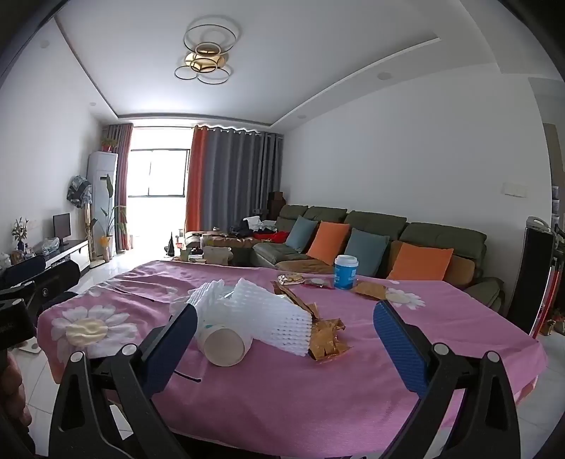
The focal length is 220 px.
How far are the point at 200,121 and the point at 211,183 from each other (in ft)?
4.005

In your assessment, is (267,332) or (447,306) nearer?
(267,332)

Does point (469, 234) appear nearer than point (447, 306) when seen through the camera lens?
No

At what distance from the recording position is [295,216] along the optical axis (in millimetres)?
3153

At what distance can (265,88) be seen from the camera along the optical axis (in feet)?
7.636

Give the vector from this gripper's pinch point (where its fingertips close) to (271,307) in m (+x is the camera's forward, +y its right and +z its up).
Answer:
(0.150, -0.019, -0.047)

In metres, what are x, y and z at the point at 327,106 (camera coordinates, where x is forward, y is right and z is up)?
(2.657, 0.617, 2.013)

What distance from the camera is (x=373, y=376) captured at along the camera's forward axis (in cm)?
21.4

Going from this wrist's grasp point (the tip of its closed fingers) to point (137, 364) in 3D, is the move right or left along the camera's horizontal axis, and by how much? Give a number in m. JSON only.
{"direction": "left", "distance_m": 0.055}

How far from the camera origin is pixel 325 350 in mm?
271

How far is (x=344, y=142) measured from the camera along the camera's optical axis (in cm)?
256.6

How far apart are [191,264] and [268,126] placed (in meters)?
3.916

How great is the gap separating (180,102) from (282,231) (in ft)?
8.526

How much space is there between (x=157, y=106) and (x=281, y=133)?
253.3 cm

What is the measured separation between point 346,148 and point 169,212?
132.21 inches

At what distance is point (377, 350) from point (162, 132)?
15.033ft

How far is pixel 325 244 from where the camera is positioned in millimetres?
2132

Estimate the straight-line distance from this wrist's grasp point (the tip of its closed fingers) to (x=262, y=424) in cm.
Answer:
13.3

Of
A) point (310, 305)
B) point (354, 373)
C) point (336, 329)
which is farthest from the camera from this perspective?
point (310, 305)

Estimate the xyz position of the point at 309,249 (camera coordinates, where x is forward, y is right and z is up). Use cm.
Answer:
(242.2, 27.6, -5.8)

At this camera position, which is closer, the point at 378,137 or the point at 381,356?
the point at 381,356

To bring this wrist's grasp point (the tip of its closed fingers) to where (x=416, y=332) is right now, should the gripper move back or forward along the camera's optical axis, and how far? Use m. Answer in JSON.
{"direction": "back", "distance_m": 0.054}

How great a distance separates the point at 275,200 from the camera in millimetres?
3995

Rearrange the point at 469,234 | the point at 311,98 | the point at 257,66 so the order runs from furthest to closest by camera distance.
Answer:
the point at 311,98, the point at 257,66, the point at 469,234

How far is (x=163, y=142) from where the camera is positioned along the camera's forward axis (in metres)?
3.391

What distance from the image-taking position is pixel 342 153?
2632 mm

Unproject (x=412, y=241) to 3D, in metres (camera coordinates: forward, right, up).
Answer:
(1.489, 0.999, 0.020)
